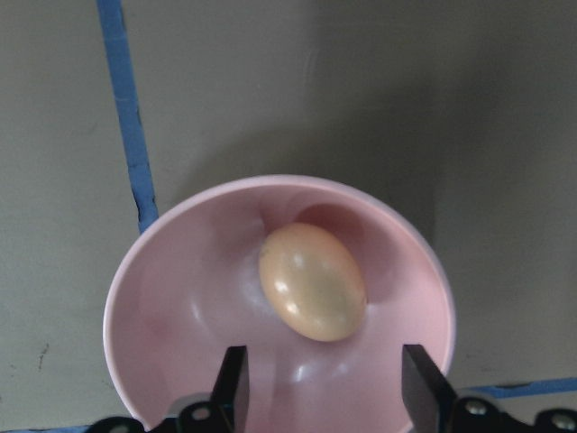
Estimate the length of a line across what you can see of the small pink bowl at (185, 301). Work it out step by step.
True span ≈ 12.9 cm
Edge pixels: (106, 304), (452, 304)
Span in the image = 452 - 106 = 346 px
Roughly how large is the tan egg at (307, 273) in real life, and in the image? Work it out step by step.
True span ≈ 5.6 cm
Edge pixels: (278, 229), (348, 334)
Span in the image = √((348 - 278)² + (334 - 229)²) = 126 px
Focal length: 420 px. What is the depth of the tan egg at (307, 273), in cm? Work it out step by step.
Depth = focal length × true span / span in the image = 420 × 5.6 / 126 = 18.7 cm
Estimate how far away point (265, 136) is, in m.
0.192
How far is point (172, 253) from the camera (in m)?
0.171
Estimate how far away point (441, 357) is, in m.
0.168
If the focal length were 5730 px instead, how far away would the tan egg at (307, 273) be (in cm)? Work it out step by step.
Depth = focal length × true span / span in the image = 5730 × 5.6 / 126 = 254.7 cm
